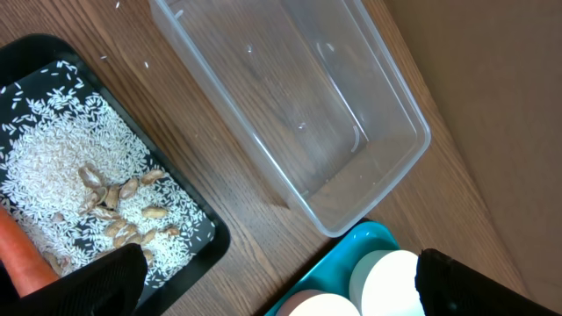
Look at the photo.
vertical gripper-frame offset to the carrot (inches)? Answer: 5 inches down
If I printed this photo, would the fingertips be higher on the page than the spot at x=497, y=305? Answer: yes
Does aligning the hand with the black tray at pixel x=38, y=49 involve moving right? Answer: no
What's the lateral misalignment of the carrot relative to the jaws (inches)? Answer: 9 inches to the left
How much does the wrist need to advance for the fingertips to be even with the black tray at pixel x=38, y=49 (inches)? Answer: 8 inches
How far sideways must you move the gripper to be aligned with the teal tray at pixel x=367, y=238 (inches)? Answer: 5 inches to the right
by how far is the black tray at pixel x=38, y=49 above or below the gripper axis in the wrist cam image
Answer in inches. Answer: 2 inches up
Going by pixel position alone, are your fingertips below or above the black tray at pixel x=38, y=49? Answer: below
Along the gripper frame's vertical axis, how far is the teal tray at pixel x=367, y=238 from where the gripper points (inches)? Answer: 9 inches down
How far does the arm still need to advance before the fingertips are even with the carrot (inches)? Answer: 4 inches
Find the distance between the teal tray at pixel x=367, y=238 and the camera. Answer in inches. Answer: 17 inches
